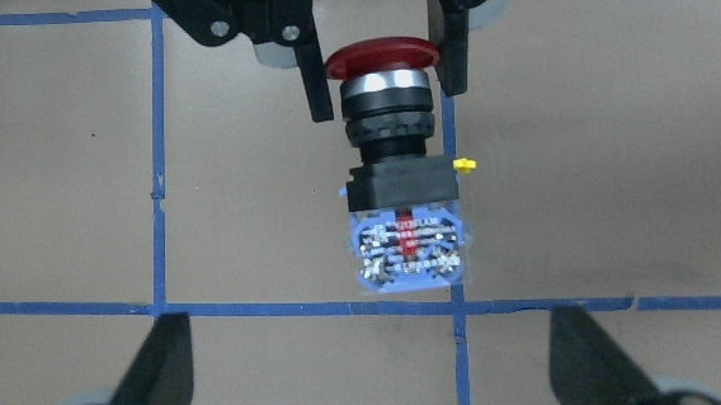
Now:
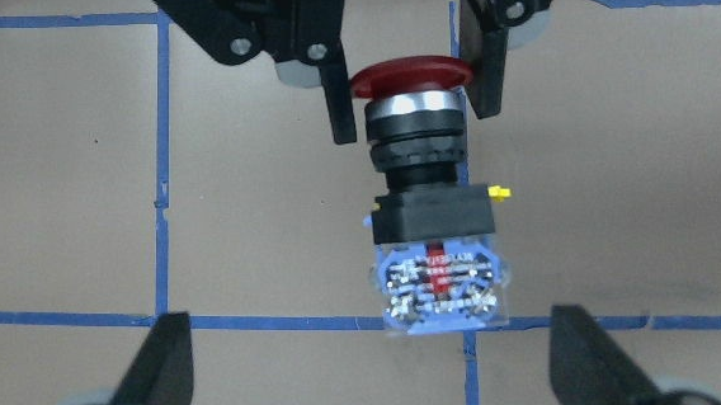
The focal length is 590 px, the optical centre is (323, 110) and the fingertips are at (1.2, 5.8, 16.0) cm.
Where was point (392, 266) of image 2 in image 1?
[364, 231]
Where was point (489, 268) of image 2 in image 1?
[453, 232]
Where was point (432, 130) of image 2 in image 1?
[400, 105]
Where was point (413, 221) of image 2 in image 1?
[383, 190]
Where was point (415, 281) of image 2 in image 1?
[386, 244]
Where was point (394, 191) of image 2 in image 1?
[366, 163]
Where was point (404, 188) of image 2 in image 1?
[375, 160]
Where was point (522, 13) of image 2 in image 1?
out of view
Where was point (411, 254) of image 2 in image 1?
[382, 220]
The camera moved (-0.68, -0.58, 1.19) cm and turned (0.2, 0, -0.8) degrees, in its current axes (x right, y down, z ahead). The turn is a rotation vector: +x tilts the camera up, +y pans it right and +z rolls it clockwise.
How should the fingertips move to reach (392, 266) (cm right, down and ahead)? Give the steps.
In image 1: (364, 231)
Lens distortion: small
Corrected for the turn = (364, 231) rotated by (-0.2, 0, 0.8) degrees = (362, 234)
Shift in y = 234 - 266 = -32 px
Pixels from centre = 234 - 110 = 124 px
Depth = (focal length × move down - pixels from centre × move ahead) / shift = (590 × (-0.58) - 124 × 1.19) / (-32) = (-342.2 - 147.56) / (-32) = -489.76 / (-32) = 15.3 cm
Right of the camera = (x - centre x) × depth / focal length = (392 - 323) × 15.3 / 590 = 1.8 cm
Down from the camera = (y - centre y) × depth / focal length = (266 - 110) × 15.3 / 590 = 4.0 cm
Offset = (right, down, depth) - fingertips = (1.8, 4.0, 15.3) - (1.2, 5.8, 16.0) = (0.6, -1.8, -0.7) cm
Between the fingers? maybe
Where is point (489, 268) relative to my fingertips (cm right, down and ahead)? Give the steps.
In image 1: (453, 232)
Lens distortion: small
Corrected for the turn = (453, 232) rotated by (-0.2, 0, 0.8) degrees = (451, 236)
Shift in x = 451 - 489 = -38 px
Pixels from centre = 451 - 323 = 128 px
Depth = (focal length × move right - pixels from centre × move ahead) / shift = (590 × (-0.68) - 128 × 1.19) / (-38) = (-401.2 - 152.32) / (-38) = -553.52 / (-38) = 14.6 cm
Right of the camera = (x - centre x) × depth / focal length = (489 - 323) × 14.6 / 590 = 4.1 cm
Down from the camera = (y - centre y) × depth / focal length = (268 - 110) × 14.6 / 590 = 3.9 cm
Offset = (right, down, depth) - fingertips = (4.1, 3.9, 14.6) - (1.2, 5.8, 16.0) = (2.9, -1.9, -1.4) cm
Between the fingers? no
